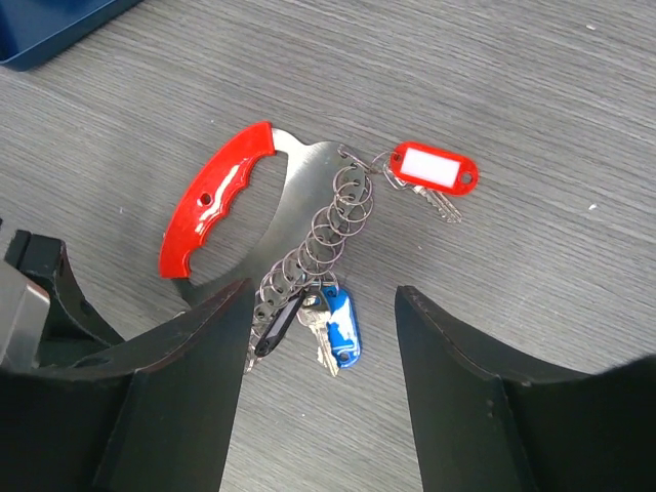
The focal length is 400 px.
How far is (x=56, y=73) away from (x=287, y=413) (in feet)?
0.872

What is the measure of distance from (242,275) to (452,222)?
12.8cm

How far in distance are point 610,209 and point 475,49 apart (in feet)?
0.359

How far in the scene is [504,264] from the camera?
21.8 centimetres

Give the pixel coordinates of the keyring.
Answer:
(328, 231)

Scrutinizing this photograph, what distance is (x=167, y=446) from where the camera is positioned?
74mm

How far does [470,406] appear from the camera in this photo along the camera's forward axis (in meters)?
0.071

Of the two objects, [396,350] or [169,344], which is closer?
[169,344]

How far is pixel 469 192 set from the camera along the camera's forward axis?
218 millimetres

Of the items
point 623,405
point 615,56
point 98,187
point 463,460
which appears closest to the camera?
point 623,405

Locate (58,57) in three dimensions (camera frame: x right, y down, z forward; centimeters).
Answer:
(-17.6, -12.2, 25.8)

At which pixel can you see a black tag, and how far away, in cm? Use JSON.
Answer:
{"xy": [278, 323], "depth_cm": 23.7}

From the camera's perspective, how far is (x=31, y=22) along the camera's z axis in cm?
25.7

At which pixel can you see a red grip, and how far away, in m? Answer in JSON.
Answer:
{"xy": [210, 211], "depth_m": 0.240}

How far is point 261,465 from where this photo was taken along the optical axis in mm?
257

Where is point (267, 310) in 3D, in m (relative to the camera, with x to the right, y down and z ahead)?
(-0.038, 0.040, 0.246)

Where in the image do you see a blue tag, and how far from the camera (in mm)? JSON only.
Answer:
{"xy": [338, 326], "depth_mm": 235}

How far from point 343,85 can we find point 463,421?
0.642 ft

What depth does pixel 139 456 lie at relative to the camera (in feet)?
0.217

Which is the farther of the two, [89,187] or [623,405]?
[89,187]

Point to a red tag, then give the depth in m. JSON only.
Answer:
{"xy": [436, 169], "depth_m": 0.213}

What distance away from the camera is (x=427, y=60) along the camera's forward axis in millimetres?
216
